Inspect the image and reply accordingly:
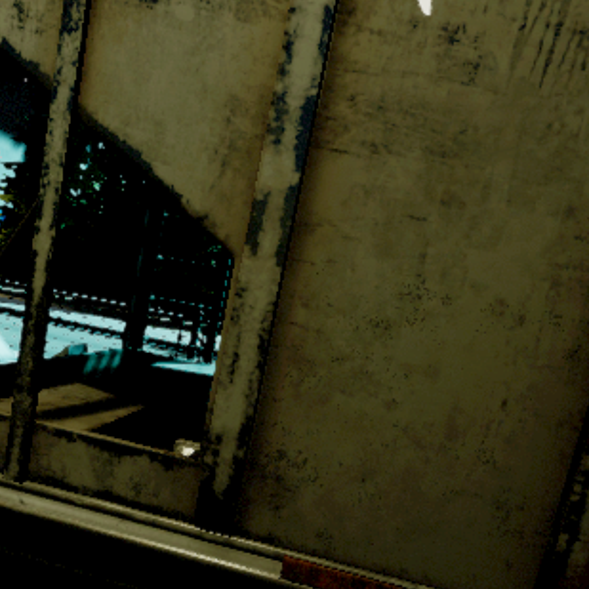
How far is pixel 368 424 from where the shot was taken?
205 centimetres

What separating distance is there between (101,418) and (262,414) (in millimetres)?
787

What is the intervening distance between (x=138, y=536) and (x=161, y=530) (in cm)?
10

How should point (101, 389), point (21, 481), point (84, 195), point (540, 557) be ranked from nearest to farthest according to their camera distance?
point (540, 557)
point (21, 481)
point (101, 389)
point (84, 195)

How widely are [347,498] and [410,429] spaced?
1.04 feet

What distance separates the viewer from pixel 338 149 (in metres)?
2.11

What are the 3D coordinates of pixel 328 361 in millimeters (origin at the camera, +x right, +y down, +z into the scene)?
(108, 238, 2077)

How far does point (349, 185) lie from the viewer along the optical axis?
2.10m

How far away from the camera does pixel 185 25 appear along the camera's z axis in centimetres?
217

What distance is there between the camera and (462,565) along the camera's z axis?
2004 millimetres

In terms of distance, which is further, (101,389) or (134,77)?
(101,389)

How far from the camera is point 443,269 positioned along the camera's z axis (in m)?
2.06

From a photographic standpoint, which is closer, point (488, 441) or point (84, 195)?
point (488, 441)

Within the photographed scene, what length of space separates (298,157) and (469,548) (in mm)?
1393

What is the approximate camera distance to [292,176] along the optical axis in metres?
2.03

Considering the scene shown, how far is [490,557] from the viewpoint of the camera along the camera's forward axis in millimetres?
1997

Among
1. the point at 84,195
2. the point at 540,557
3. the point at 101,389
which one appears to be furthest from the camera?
the point at 84,195

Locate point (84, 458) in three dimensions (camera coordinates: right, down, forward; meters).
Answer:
(-0.79, 0.62, 2.14)

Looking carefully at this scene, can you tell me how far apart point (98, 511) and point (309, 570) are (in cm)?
81

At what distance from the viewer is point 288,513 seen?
2.06 metres

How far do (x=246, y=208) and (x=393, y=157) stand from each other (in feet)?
1.61

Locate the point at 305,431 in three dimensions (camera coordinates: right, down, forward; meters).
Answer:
(0.03, 0.48, 2.07)

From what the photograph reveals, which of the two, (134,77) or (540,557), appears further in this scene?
(134,77)
